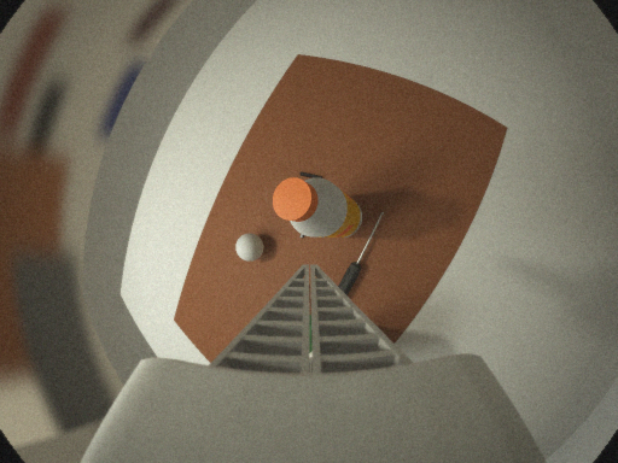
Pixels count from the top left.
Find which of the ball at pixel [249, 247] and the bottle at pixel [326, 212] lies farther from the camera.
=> The ball
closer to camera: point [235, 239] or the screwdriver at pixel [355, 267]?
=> The screwdriver at pixel [355, 267]
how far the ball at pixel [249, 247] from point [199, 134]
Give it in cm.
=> 28.7 cm
